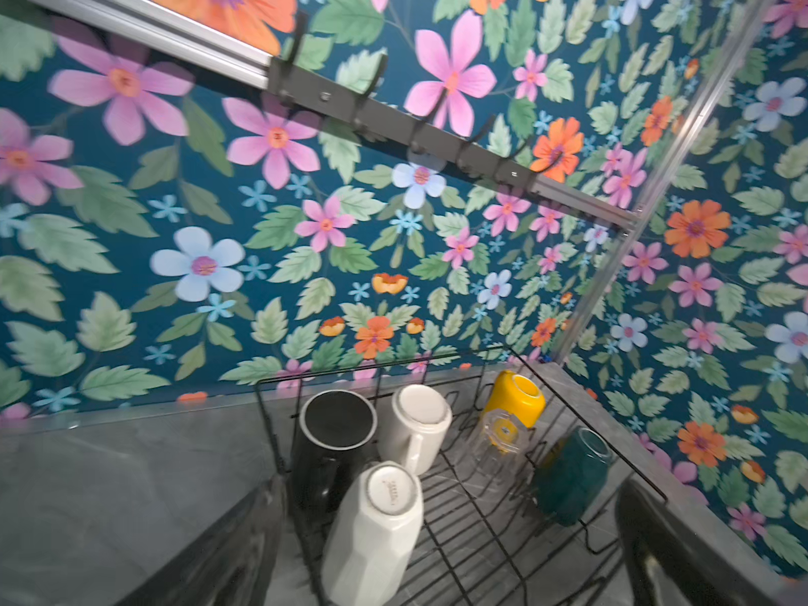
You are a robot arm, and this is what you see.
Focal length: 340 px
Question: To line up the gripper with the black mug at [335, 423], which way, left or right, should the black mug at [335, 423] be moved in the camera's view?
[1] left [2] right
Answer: [2]

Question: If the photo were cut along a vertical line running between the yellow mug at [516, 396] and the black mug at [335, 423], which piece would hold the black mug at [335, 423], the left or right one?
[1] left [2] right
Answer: [1]

